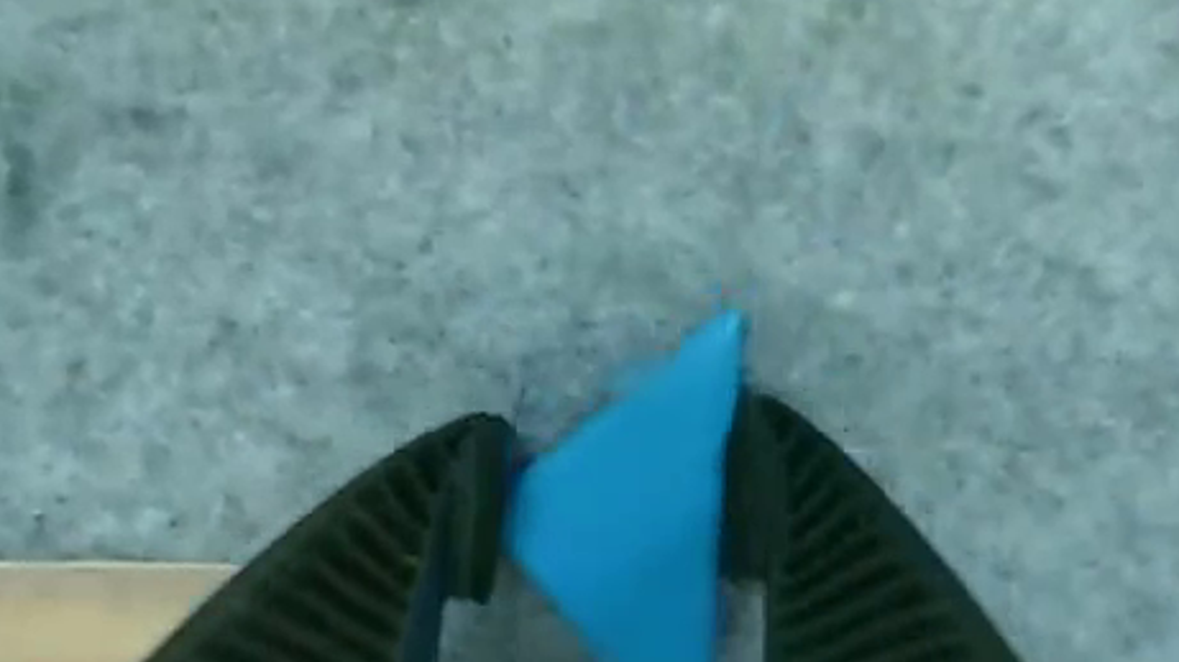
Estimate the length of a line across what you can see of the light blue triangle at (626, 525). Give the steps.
Real size ≈ 2.0 cm
Edge pixels: (511, 514), (719, 534)
Size in the image = √((719 − 511)² + (534 − 514)²) = 209 px
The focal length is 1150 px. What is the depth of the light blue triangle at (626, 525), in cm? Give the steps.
Depth = focal length × real size ÷ size in the image = 1150 × 2.0 ÷ 209 = 11.0 cm
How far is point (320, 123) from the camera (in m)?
0.115
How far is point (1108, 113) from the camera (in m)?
0.110
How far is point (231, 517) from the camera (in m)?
0.123
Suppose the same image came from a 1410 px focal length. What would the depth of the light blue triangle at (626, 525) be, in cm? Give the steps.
Depth = focal length × real size ÷ size in the image = 1410 × 2.0 ÷ 209 = 13.5 cm
